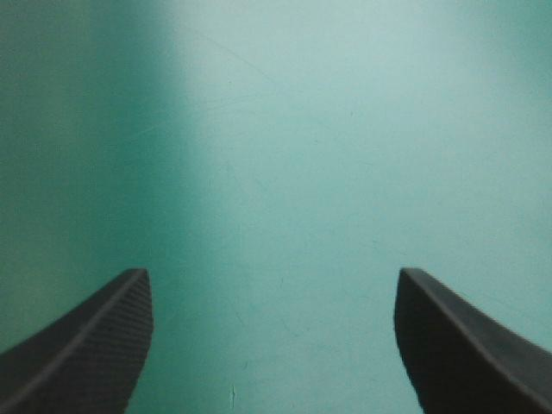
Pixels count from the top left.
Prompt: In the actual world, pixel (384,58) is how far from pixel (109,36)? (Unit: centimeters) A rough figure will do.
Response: 29 cm

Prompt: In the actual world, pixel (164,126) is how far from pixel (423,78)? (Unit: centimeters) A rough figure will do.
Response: 25 cm

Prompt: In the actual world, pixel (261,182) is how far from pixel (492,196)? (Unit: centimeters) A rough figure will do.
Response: 17 cm

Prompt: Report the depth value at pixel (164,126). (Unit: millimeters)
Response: 363 mm

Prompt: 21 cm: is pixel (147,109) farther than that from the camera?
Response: yep

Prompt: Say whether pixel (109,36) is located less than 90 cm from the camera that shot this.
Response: yep

